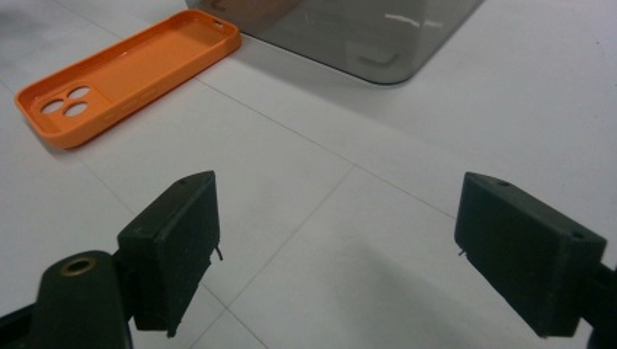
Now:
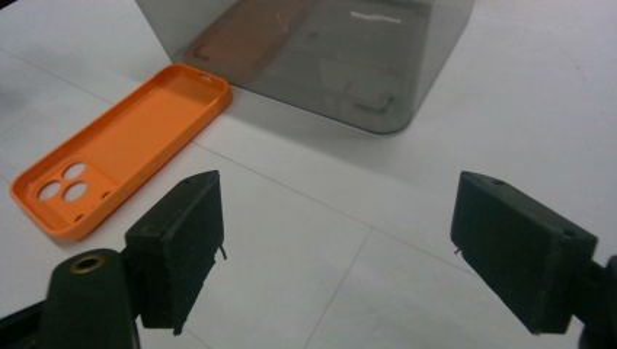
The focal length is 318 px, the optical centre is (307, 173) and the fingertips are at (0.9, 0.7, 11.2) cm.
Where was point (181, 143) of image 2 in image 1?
[183, 78]
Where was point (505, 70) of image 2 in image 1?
[520, 40]
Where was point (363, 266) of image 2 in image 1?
[341, 198]
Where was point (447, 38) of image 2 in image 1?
[462, 8]
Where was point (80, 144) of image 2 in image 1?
[88, 70]
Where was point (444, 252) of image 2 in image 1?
[426, 194]
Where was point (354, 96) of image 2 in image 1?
[359, 50]
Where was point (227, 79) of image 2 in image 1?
[238, 26]
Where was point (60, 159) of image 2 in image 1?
[67, 80]
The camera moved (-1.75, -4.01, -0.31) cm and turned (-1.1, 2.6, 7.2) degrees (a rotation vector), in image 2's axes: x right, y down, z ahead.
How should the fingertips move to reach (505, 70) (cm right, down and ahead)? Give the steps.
Same point in image 1: (520, 40)
Lens distortion: small
Without the rotation = (520, 40) rotated by (1.1, -2.6, -7.2) degrees = (483, 12)
Shift in y = 12 - 70 = -58 px
Pixels from centre = 12 - 173 = -161 px
Depth = (focal length * move down - pixels from centre * move ahead) / shift = (318 * (-4.01) - (-161) * (-0.31)) / (-58) = (-1275.18 - 49.91) / (-58) = -1325.09 / (-58) = 22.8 cm
Right of the camera ~ 14.3 cm
Down from the camera ~ -7.6 cm
From the fingertips = (right, down, depth) - fingertips = (14.3, -7.6, 22.8) - (0.9, 0.7, 11.2) = (13.4, -8.3, 11.6) cm
Between the fingers? no
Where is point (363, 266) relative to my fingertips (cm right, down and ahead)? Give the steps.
Same point in image 1: (341, 198)
Lens distortion: small
Without the rotation = (341, 198) rotated by (1.1, -2.6, -7.2) degrees = (329, 188)
Shift in y = 188 - 266 = -78 px
Pixels from centre = 188 - 173 = 15 px
Depth = (focal length * move down - pixels from centre * move ahead) / shift = (318 * (-4.01) - 15 * (-0.31)) / (-78) = (-1275.18 - (-4.65)) / (-78) = -1270.53 / (-78) = 16.3 cm
Right of the camera = (x - centre x) * depth / focal length = (363 - 307) * 16.3 / 318 = 2.9 cm
Down from the camera = (y - centre y) * depth / focal length = (266 - 173) * 16.3 / 318 = 4.8 cm
From the fingertips = (right, down, depth) - fingertips = (2.9, 4.8, 16.3) - (0.9, 0.7, 11.2) = (2.0, 4.1, 5.1) cm
Between the fingers? no
